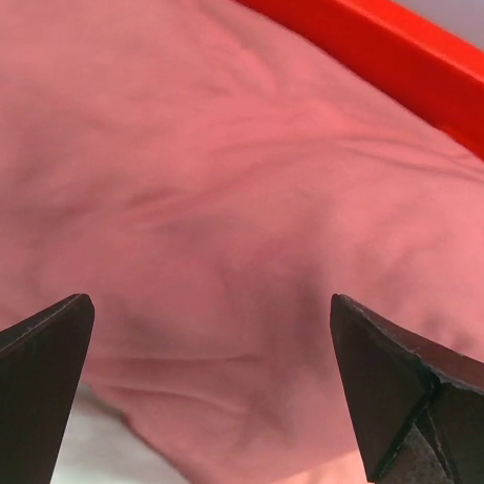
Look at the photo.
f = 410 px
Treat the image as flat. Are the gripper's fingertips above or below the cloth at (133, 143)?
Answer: Below.
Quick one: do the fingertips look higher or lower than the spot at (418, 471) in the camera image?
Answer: Higher.
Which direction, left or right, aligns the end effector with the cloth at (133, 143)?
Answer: Left.
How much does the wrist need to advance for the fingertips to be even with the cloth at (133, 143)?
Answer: 7.7 cm.
